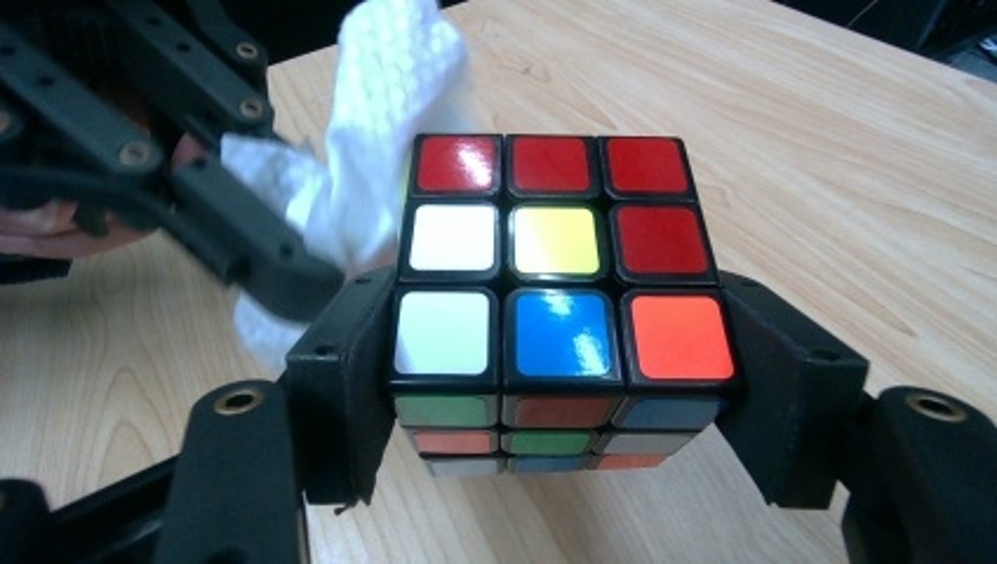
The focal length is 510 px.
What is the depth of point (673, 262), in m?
0.079
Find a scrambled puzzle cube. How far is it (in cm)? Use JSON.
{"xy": [565, 363], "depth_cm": 7.1}
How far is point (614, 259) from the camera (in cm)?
8.0
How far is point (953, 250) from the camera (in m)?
0.218
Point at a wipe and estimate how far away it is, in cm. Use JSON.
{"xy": [337, 200], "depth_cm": 10.5}
